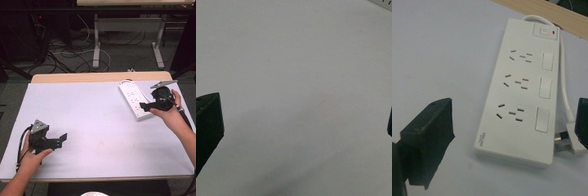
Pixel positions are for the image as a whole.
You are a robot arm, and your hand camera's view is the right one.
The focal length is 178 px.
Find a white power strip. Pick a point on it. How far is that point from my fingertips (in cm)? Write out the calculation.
Where the fingertips would meet: pixel (512, 108), depth ≈ 11.2 cm
White power strip: pixel (521, 89), depth ≈ 22.4 cm
Forward = object depth - fingertip depth = 22.4 - 11.2 = 11.2 cm
Right of the fingertips ≈ 2.1 cm
Down from the fingertips ≈ -1.7 cm
Distance = sqrt(forward^2 + right^2 + down^2) = sqrt(11.2^2 + 2.1^2 + (-1.7)^2) = 11.5 cm
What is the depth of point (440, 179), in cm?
19.3
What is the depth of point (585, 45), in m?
0.299
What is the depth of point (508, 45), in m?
0.259
